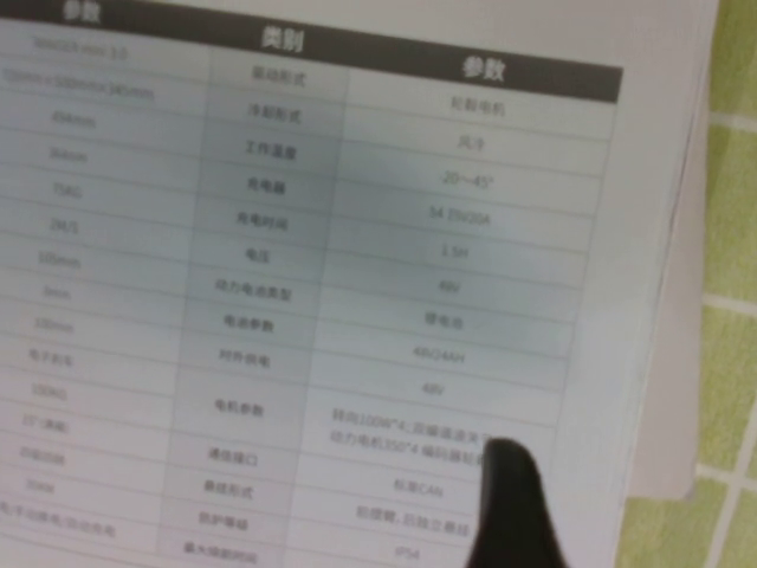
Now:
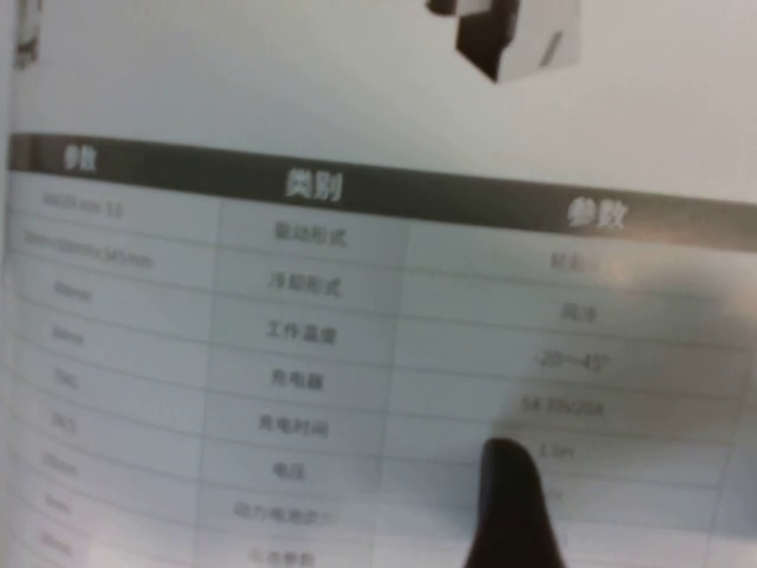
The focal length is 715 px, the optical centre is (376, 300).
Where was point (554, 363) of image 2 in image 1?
[455, 187]
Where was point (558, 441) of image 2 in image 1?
[457, 245]
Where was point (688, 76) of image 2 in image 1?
out of view
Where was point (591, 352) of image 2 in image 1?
[482, 178]
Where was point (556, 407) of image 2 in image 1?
[456, 219]
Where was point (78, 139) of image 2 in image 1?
out of view
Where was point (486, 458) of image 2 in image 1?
on the gripper
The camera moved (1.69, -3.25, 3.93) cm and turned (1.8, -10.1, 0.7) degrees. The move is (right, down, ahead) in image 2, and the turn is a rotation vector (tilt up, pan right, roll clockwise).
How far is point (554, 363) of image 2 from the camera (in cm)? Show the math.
In image 1: (455, 187)
Lens distortion: small
Without the rotation = (455, 187) rotated by (-1.8, 10.1, -0.7) degrees = (585, 205)
Disparity in y = 205 - 363 = -158 px
Pixels from centre = 205 - 300 = -95 px
Depth = (focal length * move down - pixels from centre * move ahead) / disparity = (715 * (-3.25) - (-95) * 3.93) / (-158) = (-2323.75 - (-373.35)) / (-158) = -1950.4 / (-158) = 12.3 cm
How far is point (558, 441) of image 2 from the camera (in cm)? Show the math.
In image 1: (457, 245)
Lens distortion: small
Without the rotation = (457, 245) rotated by (-1.8, 10.1, -0.7) degrees = (588, 264)
Disparity in y = 264 - 441 = -177 px
Pixels from centre = 264 - 300 = -36 px
Depth = (focal length * move down - pixels from centre * move ahead) / disparity = (715 * (-3.25) - (-36) * 3.93) / (-177) = (-2323.75 - (-141.48)) / (-177) = -2182.27 / (-177) = 12.3 cm
